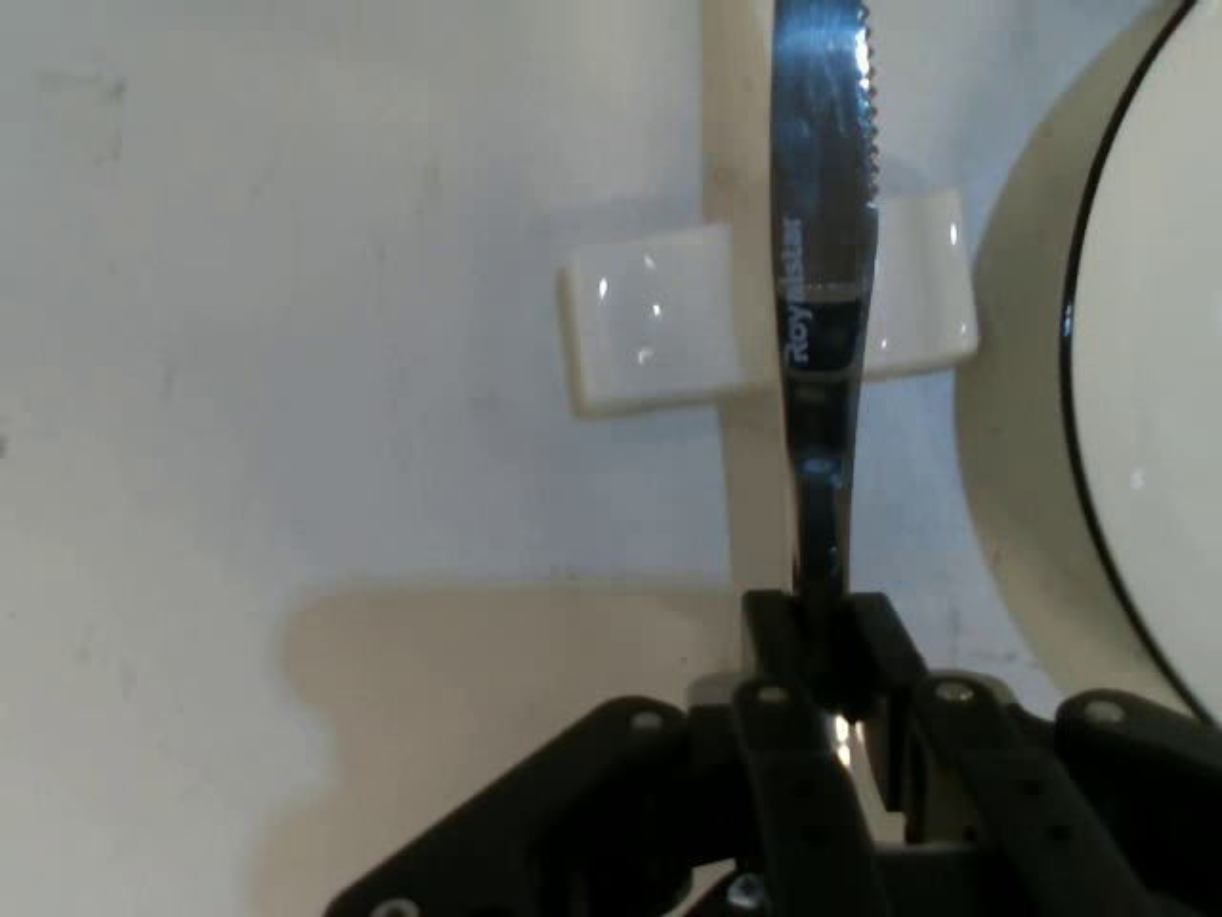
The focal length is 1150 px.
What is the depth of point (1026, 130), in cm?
22.8
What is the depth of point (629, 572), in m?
0.24
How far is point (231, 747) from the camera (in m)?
0.24
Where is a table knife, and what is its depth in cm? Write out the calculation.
Pixel: (821, 232)
Endpoints: (778, 314), (867, 314)
Span in the image = 867 − 778 = 89 px
True span ≈ 1.2 cm
Depth = focal length × true span / span in the image = 1150 × 1.2 / 89 = 15.5 cm
